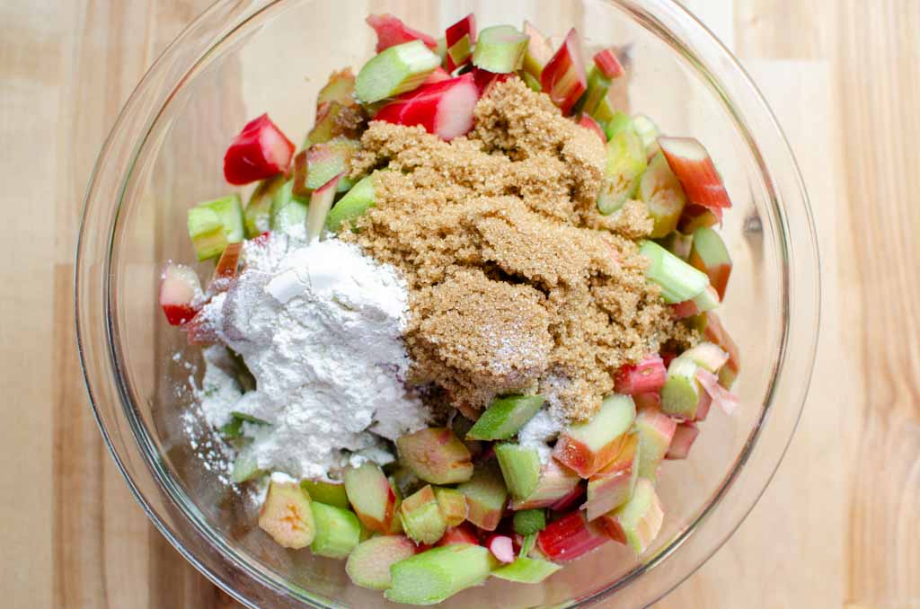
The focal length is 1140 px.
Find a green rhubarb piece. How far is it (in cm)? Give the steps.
Pixel: (621, 170)
Endpoints: (610, 213), (633, 128)
Span in pixels = √((633 - 610)² + (213 - 128)²) = 88 px
Actual span ≈ 2.7 cm
Distance from the camera = focal length × actual span / span in pixels = 1140 × 2.7 / 88 = 35.0 cm
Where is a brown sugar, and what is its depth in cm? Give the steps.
Pixel: (511, 255)
Endpoints: (420, 127), (608, 392)
Span in pixels = √((608 - 420)² + (392 - 127)²) = 325 px
Actual span ≈ 9.7 cm
Distance from the camera = focal length × actual span / span in pixels = 1140 × 9.7 / 325 = 34.0 cm
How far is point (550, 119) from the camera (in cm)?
35.0
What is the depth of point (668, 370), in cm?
35.9
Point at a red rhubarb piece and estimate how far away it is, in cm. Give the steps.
Pixel: (436, 108)
Endpoints: (374, 117), (477, 100)
Span in pixels = √((477 - 374)² + (117 - 100)²) = 104 px
Actual span ≈ 3.3 cm
Distance from the camera = focal length × actual span / span in pixels = 1140 × 3.3 / 104 = 36.2 cm
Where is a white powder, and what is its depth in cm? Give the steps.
Pixel: (315, 357)
Endpoints: (284, 237), (336, 467)
Span in pixels = √((336 - 284)² + (467 - 237)²) = 236 px
Actual span ≈ 7.2 cm
Distance from the camera = focal length × actual span / span in pixels = 1140 × 7.2 / 236 = 34.8 cm
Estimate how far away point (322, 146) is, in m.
0.363
